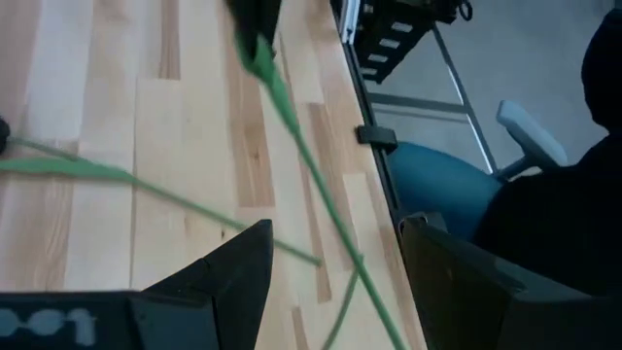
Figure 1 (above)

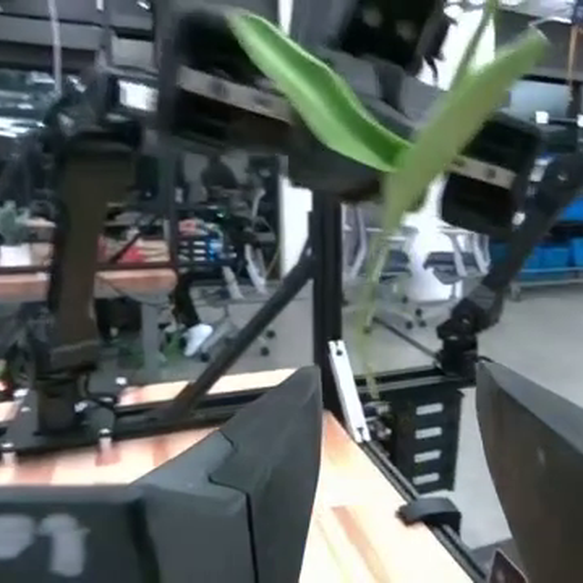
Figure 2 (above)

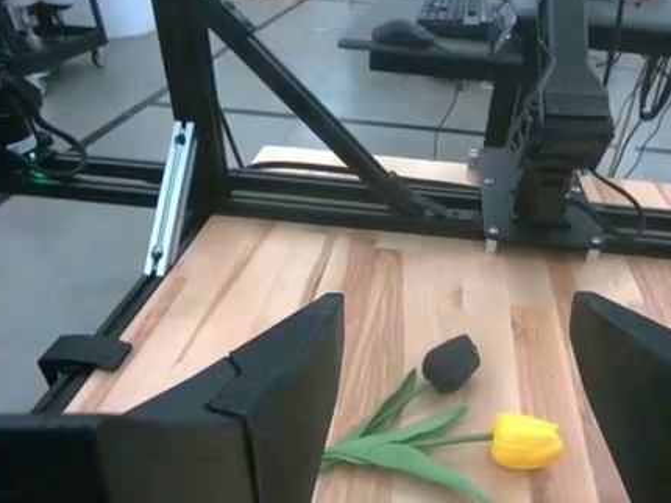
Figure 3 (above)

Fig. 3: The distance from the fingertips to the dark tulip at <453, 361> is 27.6 cm.
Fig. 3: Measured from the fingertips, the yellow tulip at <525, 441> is 24.9 cm away.
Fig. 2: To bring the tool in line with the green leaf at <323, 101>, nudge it left.
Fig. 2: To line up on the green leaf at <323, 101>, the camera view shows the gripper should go up.
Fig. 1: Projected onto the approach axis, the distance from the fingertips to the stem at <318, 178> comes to 24.5 cm.
